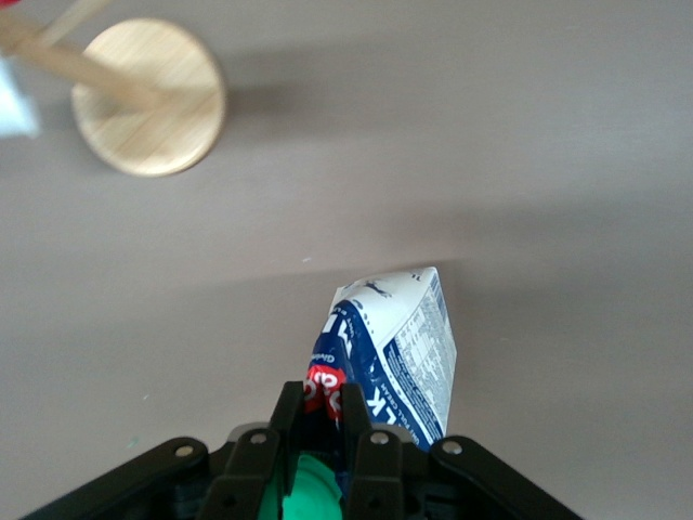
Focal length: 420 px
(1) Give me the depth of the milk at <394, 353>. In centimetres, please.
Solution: about 20.2 centimetres
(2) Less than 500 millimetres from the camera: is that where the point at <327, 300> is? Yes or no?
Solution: yes
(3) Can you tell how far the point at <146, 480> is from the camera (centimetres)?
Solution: about 9.8 centimetres
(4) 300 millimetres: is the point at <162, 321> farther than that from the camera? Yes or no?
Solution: yes
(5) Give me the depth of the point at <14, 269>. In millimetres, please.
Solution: about 387 millimetres
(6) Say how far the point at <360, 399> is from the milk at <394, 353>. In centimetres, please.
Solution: about 5.8 centimetres
